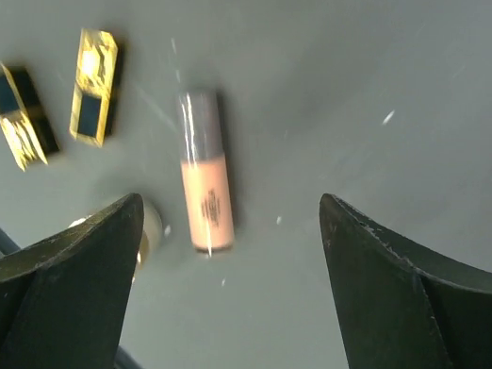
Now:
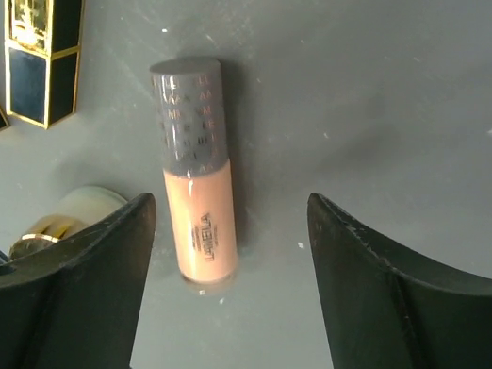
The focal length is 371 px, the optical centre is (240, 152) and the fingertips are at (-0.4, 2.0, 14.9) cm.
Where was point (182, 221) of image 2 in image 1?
[195, 197]
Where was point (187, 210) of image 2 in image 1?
[198, 188]
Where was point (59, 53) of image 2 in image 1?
[111, 93]
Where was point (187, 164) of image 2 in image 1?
[198, 153]
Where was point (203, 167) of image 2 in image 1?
[208, 154]
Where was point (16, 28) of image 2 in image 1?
[85, 78]
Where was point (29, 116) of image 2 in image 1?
[89, 134]
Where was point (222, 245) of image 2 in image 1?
[223, 217]
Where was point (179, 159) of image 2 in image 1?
[193, 150]
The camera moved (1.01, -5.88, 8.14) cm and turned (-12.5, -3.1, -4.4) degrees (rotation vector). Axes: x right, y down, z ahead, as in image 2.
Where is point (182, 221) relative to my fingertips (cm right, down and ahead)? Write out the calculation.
Match in image 1: (195, 197)
Lens distortion: small
Without the rotation = (195, 197) rotated by (12.5, 3.1, 4.4) degrees = (215, 113)
Disparity in y = 113 - 221 = -108 px
Pixels from centre = 113 - 152 = -39 px
Depth = (focal length · move down - pixels from centre · move ahead) / disparity = (371 · (-5.88) - (-39) · 8.14) / (-108) = (-2181.48 - (-317.46)) / (-108) = -1864.02 / (-108) = 17.3 cm
Right of the camera = (x - centre x) · depth / focal length = (182 - 240) · 17.3 / 371 = -2.7 cm
Down from the camera = (y - centre y) · depth / focal length = (221 - 152) · 17.3 / 371 = 3.2 cm
From the fingertips = (right, down, depth) - fingertips = (-2.7, 3.2, 17.3) - (-0.4, 2.0, 14.9) = (-2.3, 1.2, 2.4) cm
Between the fingers? no
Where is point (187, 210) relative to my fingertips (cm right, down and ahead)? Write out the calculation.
Match in image 1: (198, 188)
Lens distortion: small
Without the rotation = (198, 188) rotated by (12.5, 3.1, 4.4) degrees = (219, 104)
Disparity in y = 104 - 210 = -106 px
Pixels from centre = 104 - 152 = -48 px
Depth = (focal length · move down - pixels from centre · move ahead) / disparity = (371 · (-5.88) - (-48) · 8.14) / (-106) = (-2181.48 - (-390.72)) / (-106) = -1790.76 / (-106) = 16.9 cm
Right of the camera = (x - centre x) · depth / focal length = (187 - 240) · 16.9 / 371 = -2.4 cm
Down from the camera = (y - centre y) · depth / focal length = (210 - 152) · 16.9 / 371 = 2.6 cm
From the fingertips = (right, down, depth) - fingertips = (-2.4, 2.6, 16.9) - (-0.4, 2.0, 14.9) = (-2.0, 0.6, 2.0) cm
Between the fingers? no
